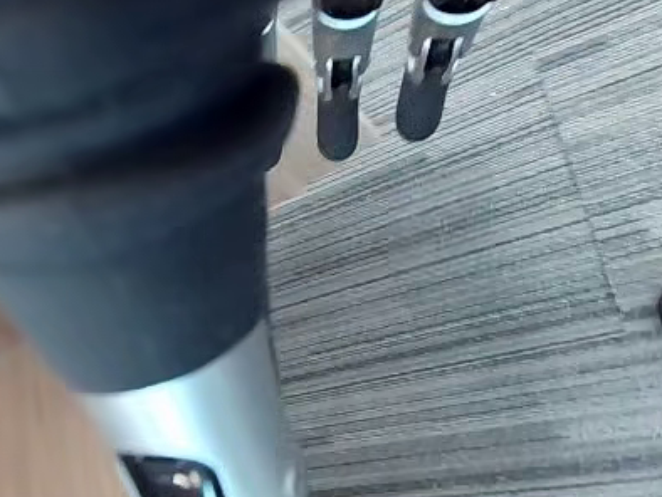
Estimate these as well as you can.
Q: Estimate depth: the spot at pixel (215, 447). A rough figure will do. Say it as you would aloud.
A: Eighty millimetres
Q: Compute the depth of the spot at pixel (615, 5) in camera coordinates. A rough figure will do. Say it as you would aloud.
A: Five hundred seventy-two millimetres
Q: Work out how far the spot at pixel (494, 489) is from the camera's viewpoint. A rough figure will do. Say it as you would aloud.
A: Five hundred forty-three millimetres
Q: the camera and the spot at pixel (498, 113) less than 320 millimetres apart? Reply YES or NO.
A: NO
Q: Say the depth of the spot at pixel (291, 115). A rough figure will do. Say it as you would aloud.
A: Sixty-seven millimetres
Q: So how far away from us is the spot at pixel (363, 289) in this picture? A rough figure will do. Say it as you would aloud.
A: Six hundred thirty-one millimetres
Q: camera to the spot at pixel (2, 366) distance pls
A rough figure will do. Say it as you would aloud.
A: Seven hundred fifty-nine millimetres
